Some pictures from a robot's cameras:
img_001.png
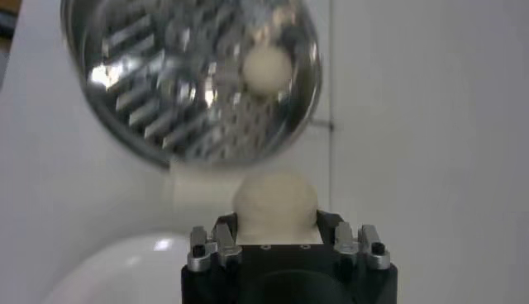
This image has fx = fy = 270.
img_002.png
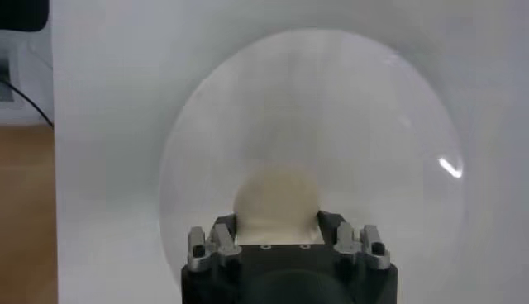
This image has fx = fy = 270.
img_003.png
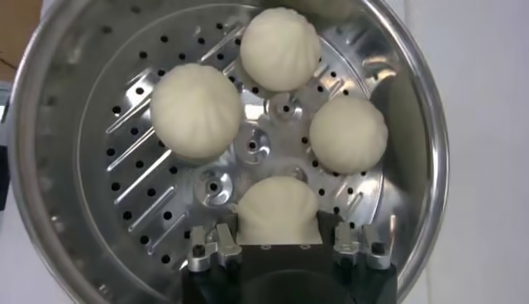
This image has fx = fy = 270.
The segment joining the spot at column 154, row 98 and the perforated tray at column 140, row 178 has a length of 6.9cm.
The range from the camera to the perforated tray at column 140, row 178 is 22.1cm.
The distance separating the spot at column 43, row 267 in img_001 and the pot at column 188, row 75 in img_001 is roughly 34.3cm.
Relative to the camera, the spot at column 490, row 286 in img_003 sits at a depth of 39.3cm.
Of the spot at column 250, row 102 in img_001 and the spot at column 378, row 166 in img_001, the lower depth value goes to the spot at column 250, row 102 in img_001.
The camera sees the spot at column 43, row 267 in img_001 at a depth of 38.5cm.
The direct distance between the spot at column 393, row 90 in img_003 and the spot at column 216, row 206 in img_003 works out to 19.5cm.
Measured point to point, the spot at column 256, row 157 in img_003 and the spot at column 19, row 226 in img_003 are 30.4cm apart.
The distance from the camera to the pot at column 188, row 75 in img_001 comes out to 36.6cm.
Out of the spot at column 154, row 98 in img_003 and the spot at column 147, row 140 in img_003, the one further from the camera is the spot at column 147, row 140 in img_003.
